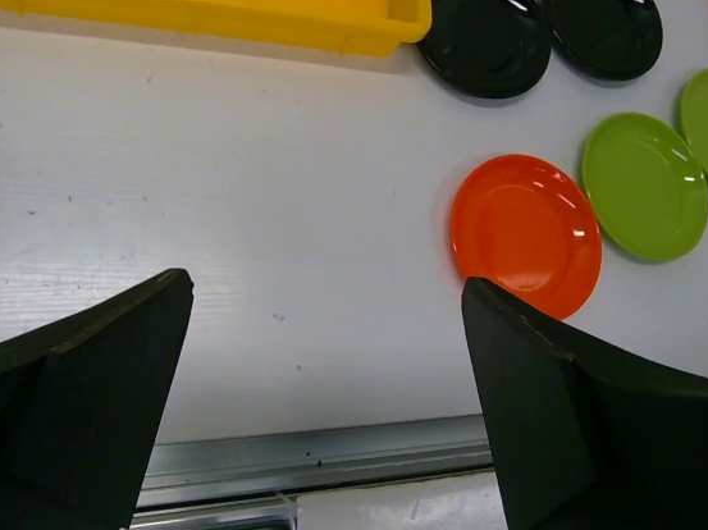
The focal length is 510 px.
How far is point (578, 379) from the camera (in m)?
0.076
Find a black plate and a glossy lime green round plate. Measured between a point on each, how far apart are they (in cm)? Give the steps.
Black plate: pixel (488, 42), depth ≈ 47.9 cm
Glossy lime green round plate: pixel (644, 181), depth ≈ 49.9 cm
Offset in the image plane ≈ 20.8 cm
Depth offset = 49.9 - 47.9 = 2.0 cm
Distance = sqrt(offset in the image plane^2 + depth offset^2) = sqrt(20.8^2 + 2.0^2) = 20.9 cm
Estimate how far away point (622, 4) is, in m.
0.543
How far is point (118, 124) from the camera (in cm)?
37.8
